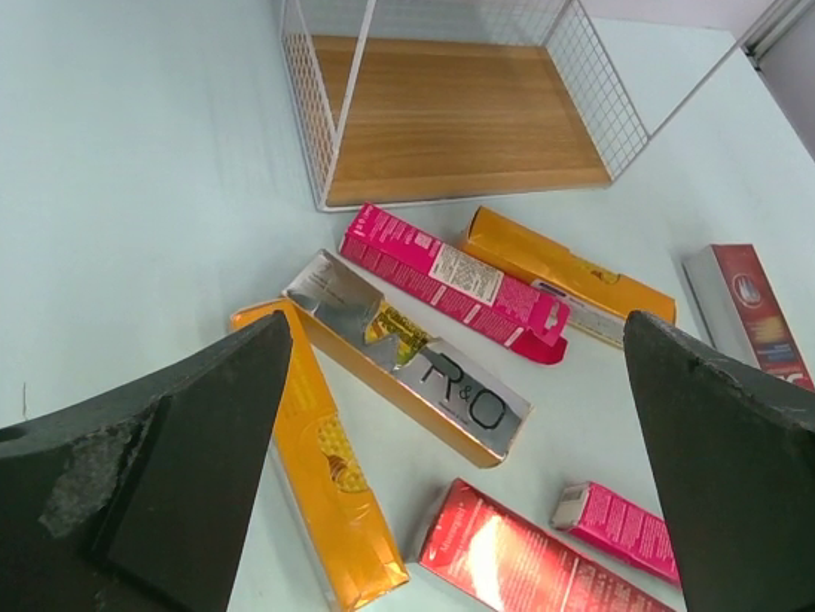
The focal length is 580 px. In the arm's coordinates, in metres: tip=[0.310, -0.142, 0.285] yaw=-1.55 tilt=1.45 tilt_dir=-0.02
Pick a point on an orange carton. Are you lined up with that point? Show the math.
Orange carton: pixel (345, 526)
Spot straight below the gripper: (332, 493)
Error right in the picture ~ 0.010 m
Error up in the picture ~ -0.017 m
Picture right, in the arm's axes = (cos(yaw), sin(yaw)) = (cos(-1.55), sin(-1.55)) = (0.021, -1.000)
Picture up, in the arm's axes = (-sin(yaw), cos(yaw)) = (1.000, 0.021)
Move = error right * picture right + error up * picture up = 0.010 * (0.021, -1.000) + (-0.017) * (1.000, 0.021) = (-0.017, -0.010) m
New position = tip + move = (0.310, -0.142) + (-0.017, -0.010) = (0.293, -0.152) m
Distance to move = sqrt((-0.017)**2 + (-0.010)**2) = 0.01972 m
Lined up (within 0.02 m)? 0.01972 < 0.02, so yes
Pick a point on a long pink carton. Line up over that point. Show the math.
Long pink carton: pixel (510, 313)
Spot straight below the gripper: (332, 493)
Error right in the picture ~ 0.122 m
Error up in the picture ~ 0.139 m
Picture right, in the arm's axes = (cos(yaw), sin(yaw)) = (cos(-1.55), sin(-1.55)) = (0.021, -1.000)
Picture up, in the arm's axes = (-sin(yaw), cos(yaw)) = (1.000, 0.021)
Move = error right * picture right + error up * picture up = 0.122 * (0.021, -1.000) + 0.139 * (1.000, 0.021) = (0.142, -0.119) m
New position = tip + move = (0.310, -0.142) + (0.142, -0.119) = (0.452, -0.261) m
Distance to move = sqrt(0.142**2 + (-0.119)**2) = 0.185 m
Lined up to begin with (within 0.02 m)? 0.185 >= 0.02, so no
